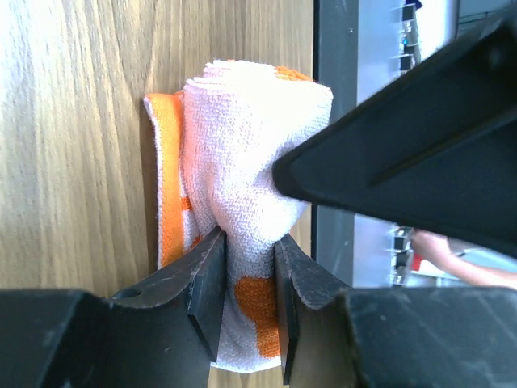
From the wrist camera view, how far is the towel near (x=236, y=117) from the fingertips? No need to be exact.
0.06 meters
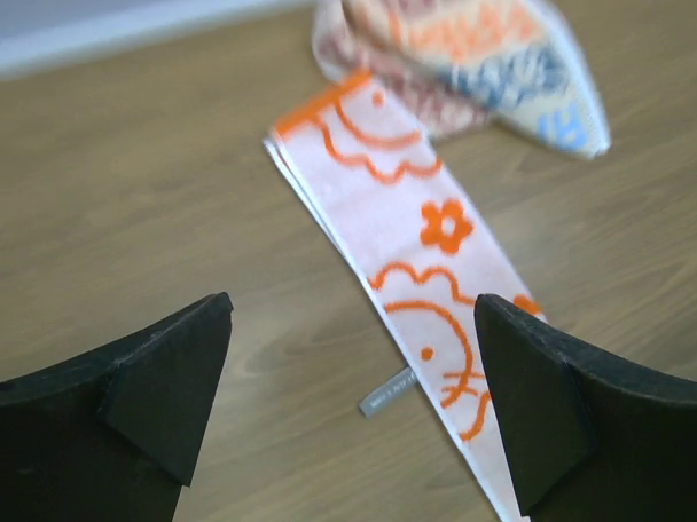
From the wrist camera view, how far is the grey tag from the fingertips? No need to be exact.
0.24 meters
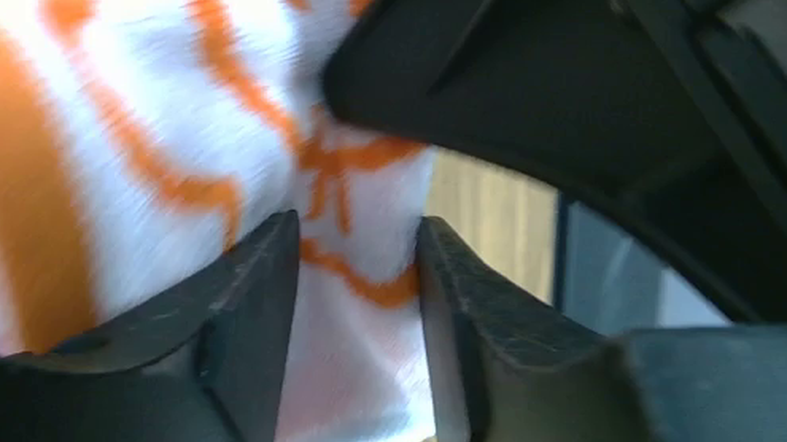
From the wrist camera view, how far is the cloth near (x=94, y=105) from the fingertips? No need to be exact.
0.07 meters
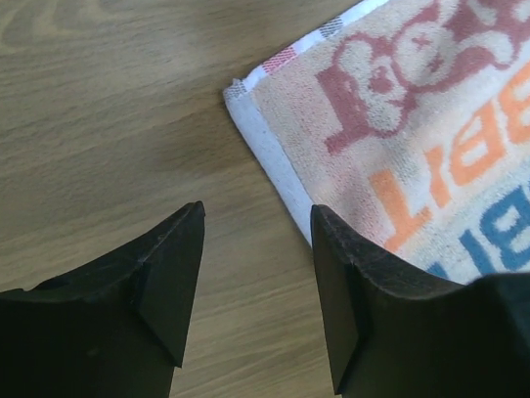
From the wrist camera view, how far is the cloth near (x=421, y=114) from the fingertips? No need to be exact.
0.10 meters
